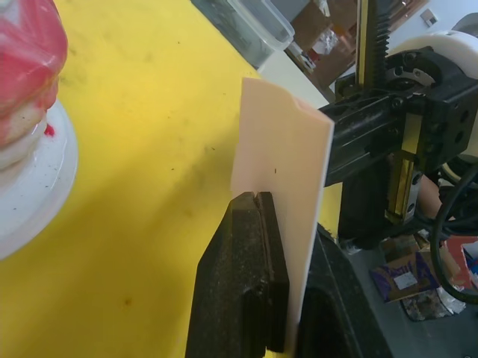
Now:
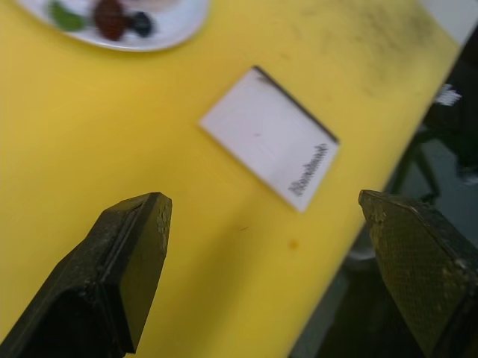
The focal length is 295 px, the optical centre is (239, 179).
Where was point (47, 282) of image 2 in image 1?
on the gripper
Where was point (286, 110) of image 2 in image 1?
hidden
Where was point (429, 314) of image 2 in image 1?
on the gripper
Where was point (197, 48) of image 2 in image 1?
[54, 226]
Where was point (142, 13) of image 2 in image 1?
out of view
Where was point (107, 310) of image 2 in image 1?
on the gripper
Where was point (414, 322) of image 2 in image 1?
on the gripper
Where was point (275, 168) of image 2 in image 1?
out of view
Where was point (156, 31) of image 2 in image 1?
out of view
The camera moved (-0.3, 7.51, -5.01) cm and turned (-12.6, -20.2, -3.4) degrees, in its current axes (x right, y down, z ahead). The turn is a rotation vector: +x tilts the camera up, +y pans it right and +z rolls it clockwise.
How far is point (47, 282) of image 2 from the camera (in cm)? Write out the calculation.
Match in image 1: it moves with the camera, so can't triangulate
Depth by eye ≈ 6.1 cm
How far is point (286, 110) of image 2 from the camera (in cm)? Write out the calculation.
Match in image 1: hidden, so can't triangulate
Depth by eye ≈ 21.0 cm
